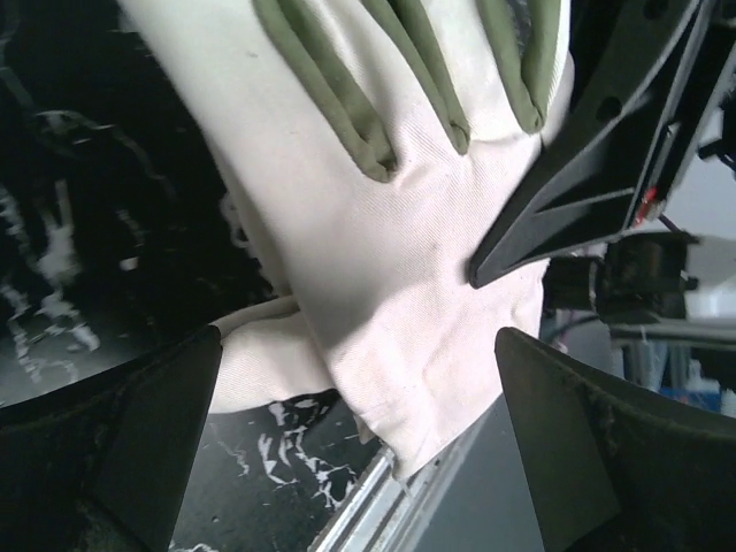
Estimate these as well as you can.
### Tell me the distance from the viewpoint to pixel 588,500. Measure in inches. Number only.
3.5

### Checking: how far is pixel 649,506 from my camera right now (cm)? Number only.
7.1

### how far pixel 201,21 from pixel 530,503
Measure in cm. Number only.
57.6

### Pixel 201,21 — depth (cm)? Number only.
11.2

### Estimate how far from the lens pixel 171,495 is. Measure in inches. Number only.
4.5

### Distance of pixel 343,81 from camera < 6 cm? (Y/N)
N

